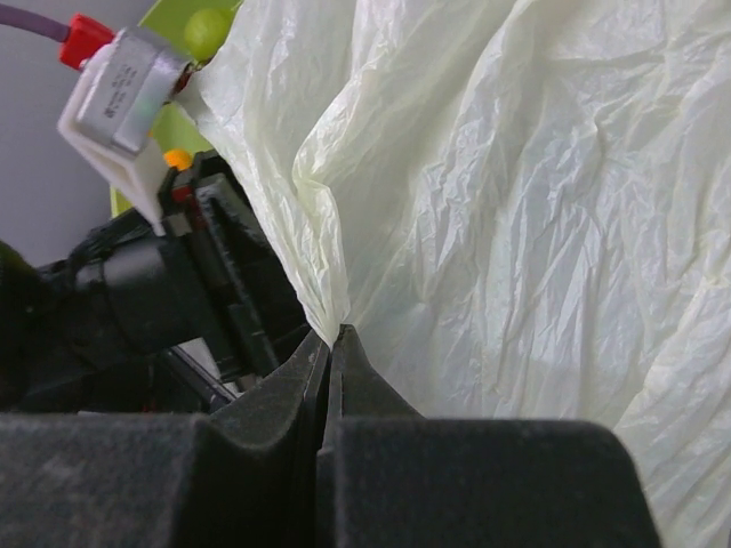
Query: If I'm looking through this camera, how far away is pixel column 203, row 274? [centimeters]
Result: 20.9
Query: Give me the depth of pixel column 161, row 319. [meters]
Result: 0.218
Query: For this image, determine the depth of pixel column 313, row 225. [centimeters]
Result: 14.1
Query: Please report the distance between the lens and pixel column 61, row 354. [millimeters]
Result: 215
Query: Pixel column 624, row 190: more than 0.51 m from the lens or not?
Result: no
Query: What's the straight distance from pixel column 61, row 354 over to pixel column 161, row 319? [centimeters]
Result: 4.7
